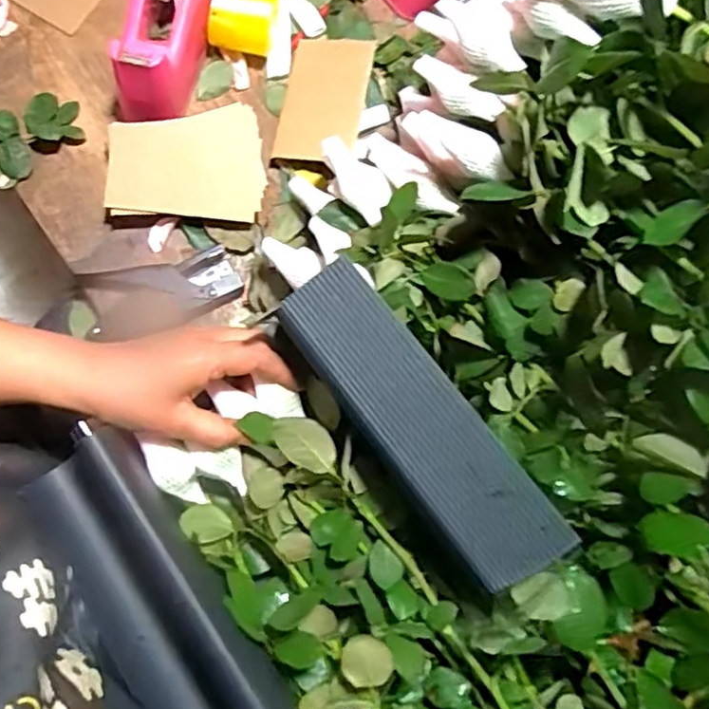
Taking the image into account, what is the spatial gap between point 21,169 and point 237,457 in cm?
35.8

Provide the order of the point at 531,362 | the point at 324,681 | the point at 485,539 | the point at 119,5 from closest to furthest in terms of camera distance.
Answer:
1. the point at 485,539
2. the point at 324,681
3. the point at 531,362
4. the point at 119,5

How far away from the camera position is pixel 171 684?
0.455m

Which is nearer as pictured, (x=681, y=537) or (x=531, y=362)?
(x=681, y=537)

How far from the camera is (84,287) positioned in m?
0.572

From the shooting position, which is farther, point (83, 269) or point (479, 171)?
point (83, 269)

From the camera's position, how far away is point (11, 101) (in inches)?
22.54

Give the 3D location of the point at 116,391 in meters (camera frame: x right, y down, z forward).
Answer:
(-0.160, 0.024, 0.410)

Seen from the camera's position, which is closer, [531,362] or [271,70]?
[531,362]

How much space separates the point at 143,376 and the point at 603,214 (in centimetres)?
32.8

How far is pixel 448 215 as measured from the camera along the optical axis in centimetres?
51.5

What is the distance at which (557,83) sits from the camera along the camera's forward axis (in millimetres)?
419

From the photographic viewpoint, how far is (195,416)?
430 millimetres

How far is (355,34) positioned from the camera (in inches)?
24.45

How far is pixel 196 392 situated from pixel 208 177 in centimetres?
23.0

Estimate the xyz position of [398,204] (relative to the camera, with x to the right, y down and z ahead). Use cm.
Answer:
(3.4, -12.5, 51.9)

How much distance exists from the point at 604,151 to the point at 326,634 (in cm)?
37.5

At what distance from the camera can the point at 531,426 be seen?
550mm

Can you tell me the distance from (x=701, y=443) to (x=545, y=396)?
4.03 inches

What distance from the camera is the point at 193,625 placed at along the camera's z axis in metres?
0.411

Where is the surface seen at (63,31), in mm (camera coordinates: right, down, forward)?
(-307, -341, 590)

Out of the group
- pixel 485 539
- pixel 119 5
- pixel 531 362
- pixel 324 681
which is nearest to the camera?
pixel 485 539

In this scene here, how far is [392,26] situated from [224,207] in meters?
0.276
